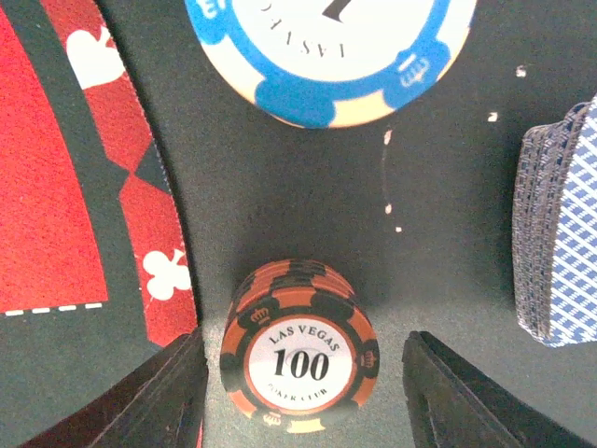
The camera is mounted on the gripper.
1. Which of these is closer to the viewer: pixel (x=44, y=417) or pixel (x=584, y=208)?
[a] pixel (x=584, y=208)
[b] pixel (x=44, y=417)
a
2. Is it the case that pixel (x=62, y=113) is closer to the camera than pixel (x=217, y=376)?
[a] Yes
[b] No
a
3. So how far is pixel (x=44, y=417) from pixel (x=95, y=117)?
[a] 0.203 m
[b] 0.436 m
[c] 0.094 m
[d] 0.044 m
c
4. How far apart are pixel (x=62, y=113) and pixel (x=217, y=376) in real space, point to point?
[a] 0.017 m
[b] 0.051 m
[c] 0.087 m
[d] 0.029 m
c
5. Give the depth of pixel (x=95, y=117) relative to the camera.
[a] 0.095 m
[b] 0.173 m
a
6. Pixel (x=129, y=28) is how far from the camera?
[a] 0.092 m
[b] 0.050 m
[c] 0.015 m
[d] 0.027 m
a
